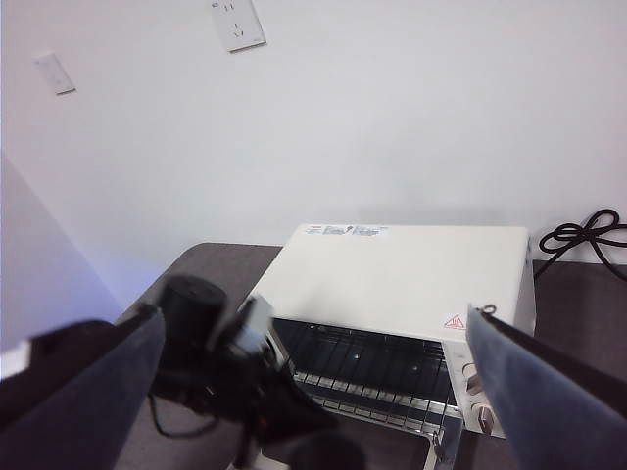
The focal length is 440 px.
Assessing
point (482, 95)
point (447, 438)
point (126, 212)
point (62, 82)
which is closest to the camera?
point (447, 438)

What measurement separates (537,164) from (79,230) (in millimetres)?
1385

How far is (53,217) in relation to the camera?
1499mm

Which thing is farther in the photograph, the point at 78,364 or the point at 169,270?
the point at 169,270

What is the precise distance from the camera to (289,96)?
0.825 meters

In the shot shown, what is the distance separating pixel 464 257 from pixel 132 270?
1.254 meters

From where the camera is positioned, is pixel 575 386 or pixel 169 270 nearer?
pixel 575 386

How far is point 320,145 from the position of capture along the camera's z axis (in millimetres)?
864

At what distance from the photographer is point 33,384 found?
0.272 feet

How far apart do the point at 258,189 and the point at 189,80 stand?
0.876 ft

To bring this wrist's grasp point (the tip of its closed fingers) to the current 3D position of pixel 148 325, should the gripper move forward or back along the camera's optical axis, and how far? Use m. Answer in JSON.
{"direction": "back", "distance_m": 0.019}

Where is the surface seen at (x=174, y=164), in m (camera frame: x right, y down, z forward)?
(-0.357, -0.170, 1.077)

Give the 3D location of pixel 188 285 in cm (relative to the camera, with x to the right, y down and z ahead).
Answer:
(-10.9, 4.2, 36.4)

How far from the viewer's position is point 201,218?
1172 millimetres

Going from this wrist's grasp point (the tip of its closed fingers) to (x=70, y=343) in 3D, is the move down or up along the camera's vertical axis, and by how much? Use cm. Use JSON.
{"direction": "down", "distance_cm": 4.9}

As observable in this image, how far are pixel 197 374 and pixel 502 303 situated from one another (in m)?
0.330

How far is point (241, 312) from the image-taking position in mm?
428

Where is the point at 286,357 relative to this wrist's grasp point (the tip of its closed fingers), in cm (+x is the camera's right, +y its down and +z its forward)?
(-5.4, 16.6, 54.9)

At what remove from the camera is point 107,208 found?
52.03 inches

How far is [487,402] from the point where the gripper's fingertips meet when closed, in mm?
456

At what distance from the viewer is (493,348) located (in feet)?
0.382

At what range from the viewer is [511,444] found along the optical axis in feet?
0.363

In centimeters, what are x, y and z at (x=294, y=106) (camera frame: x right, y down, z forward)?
(-5.1, -24.2, 83.5)

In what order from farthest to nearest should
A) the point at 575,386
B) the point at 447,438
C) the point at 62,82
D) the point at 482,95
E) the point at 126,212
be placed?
the point at 126,212, the point at 62,82, the point at 482,95, the point at 447,438, the point at 575,386

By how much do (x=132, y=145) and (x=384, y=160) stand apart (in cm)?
65.2

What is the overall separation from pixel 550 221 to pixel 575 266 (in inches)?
3.78

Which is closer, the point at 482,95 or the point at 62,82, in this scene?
the point at 482,95
